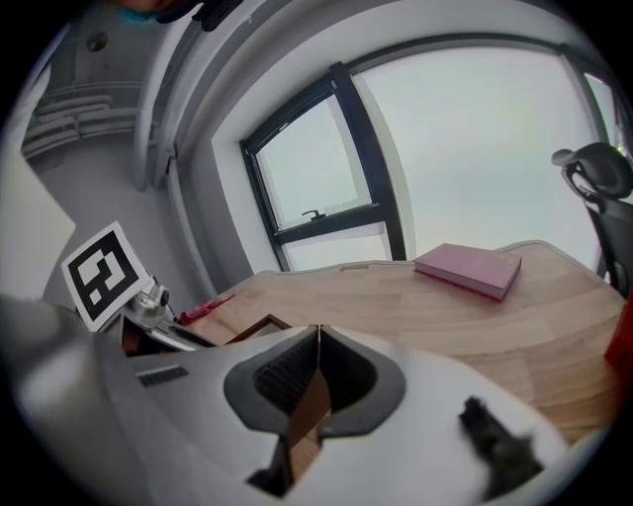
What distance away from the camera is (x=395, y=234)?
2.356ft

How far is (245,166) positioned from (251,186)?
181 millimetres

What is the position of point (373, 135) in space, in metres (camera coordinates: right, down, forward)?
(0.260, -0.560, 0.592)

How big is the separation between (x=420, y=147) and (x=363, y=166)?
32.1cm

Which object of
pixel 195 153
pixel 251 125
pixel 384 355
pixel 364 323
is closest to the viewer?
pixel 384 355

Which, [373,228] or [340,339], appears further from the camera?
[373,228]

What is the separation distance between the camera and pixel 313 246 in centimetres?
111.2

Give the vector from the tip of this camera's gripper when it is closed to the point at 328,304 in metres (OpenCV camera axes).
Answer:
(0.031, 0.083, 0.265)

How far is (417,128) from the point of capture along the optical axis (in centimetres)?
54.4

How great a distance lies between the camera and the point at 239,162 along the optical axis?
40.01 inches

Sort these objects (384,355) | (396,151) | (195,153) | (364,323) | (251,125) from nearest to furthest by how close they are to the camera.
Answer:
(384,355)
(364,323)
(396,151)
(251,125)
(195,153)

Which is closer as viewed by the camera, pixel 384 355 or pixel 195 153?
pixel 384 355

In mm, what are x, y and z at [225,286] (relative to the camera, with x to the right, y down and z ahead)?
(-1015, 369, 1436)

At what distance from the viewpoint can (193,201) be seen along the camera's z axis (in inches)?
48.98

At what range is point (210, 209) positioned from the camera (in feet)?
3.591

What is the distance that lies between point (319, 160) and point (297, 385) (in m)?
1.030

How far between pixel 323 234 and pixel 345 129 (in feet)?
2.167

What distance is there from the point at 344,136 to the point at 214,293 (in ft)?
5.547

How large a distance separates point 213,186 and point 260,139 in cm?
50.9

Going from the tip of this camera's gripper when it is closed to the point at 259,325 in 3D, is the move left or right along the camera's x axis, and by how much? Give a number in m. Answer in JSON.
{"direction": "left", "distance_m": 0.084}

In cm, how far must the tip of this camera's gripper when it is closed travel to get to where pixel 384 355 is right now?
5.9

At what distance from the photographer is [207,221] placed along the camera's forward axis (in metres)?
1.211

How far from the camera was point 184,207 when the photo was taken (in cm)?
109.7

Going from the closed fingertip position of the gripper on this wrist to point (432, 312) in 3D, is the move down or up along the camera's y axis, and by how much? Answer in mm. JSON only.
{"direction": "down", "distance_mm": 59}

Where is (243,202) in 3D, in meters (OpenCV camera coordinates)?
(-0.571, -0.377, 1.031)

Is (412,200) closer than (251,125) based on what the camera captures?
Yes

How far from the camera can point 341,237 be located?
0.962 metres
